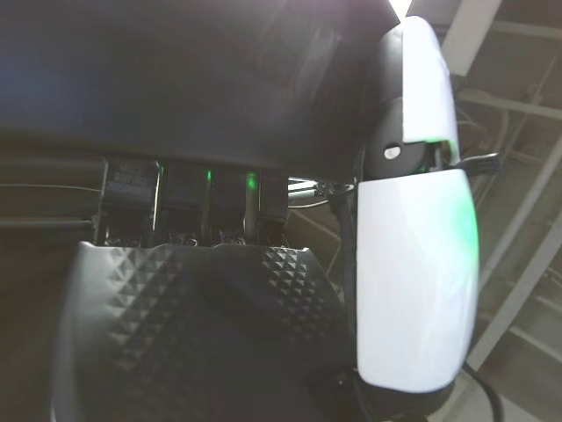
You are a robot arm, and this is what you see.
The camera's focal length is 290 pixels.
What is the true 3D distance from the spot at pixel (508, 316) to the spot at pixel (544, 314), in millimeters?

229mm.

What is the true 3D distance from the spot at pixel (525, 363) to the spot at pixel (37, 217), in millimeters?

2815mm.

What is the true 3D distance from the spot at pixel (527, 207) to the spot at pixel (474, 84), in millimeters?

981mm.

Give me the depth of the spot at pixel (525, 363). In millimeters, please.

2049mm.

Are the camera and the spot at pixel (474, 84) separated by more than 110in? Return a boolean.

False

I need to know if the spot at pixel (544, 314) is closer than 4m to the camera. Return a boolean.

True

